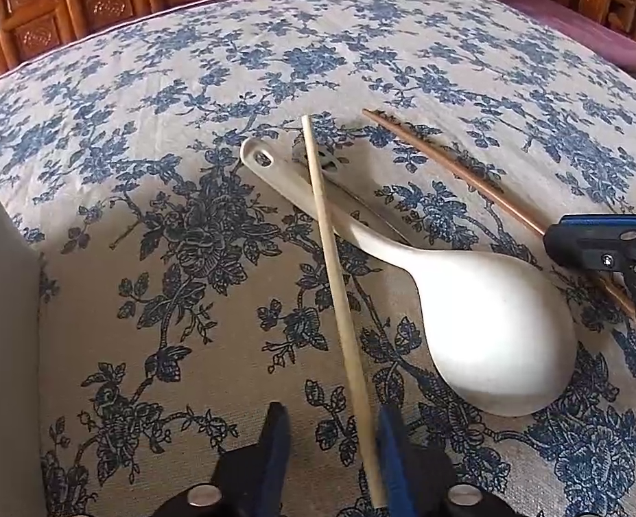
How far away does the large white plastic ladle-spoon at column 494, row 325 sit from the point where this was shot in mm?
The camera sees the large white plastic ladle-spoon at column 494, row 325 at a depth of 119 mm.

Give the depth of the pale cream chopstick at column 336, row 290 relative to the camera. In mm, please.
Looking through the camera, the pale cream chopstick at column 336, row 290 is about 157 mm away.

the camera and the spot at column 127, row 145 less than 100 mm apart?
no

depth from camera for the spot at column 593, row 386
In mm, please.
Relative to the camera, the spot at column 593, row 386 sits at a depth of 127 mm.

